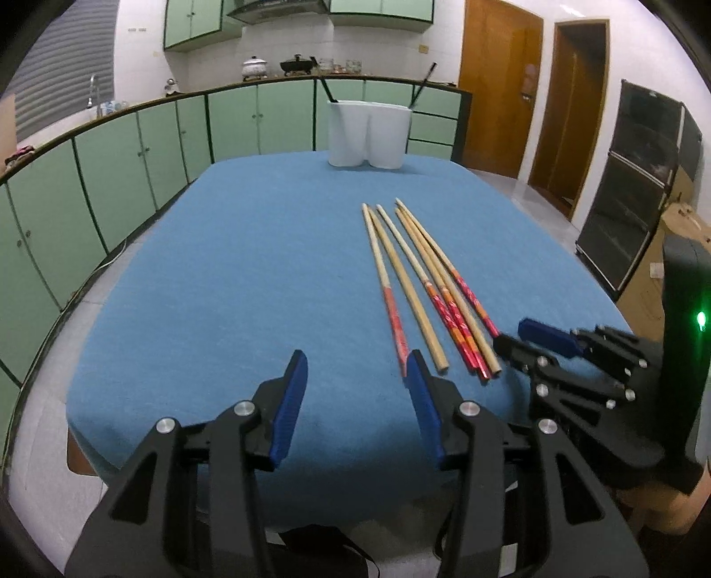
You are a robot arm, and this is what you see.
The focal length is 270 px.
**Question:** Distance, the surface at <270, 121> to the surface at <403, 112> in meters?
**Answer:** Estimated: 1.918 m.

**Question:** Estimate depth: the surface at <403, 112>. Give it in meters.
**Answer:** Roughly 0.404 m.

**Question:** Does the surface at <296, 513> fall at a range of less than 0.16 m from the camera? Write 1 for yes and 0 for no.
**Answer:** 1

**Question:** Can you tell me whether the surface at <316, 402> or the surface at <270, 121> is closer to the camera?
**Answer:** It's the surface at <316, 402>.

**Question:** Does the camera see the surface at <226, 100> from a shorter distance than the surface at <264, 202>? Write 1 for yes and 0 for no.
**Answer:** 0

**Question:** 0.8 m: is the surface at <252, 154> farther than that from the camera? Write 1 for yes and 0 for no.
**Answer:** 1

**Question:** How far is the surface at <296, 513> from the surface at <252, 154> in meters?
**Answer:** Approximately 2.448 m.

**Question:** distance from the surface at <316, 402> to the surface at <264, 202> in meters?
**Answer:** Straight line: 0.286 m.

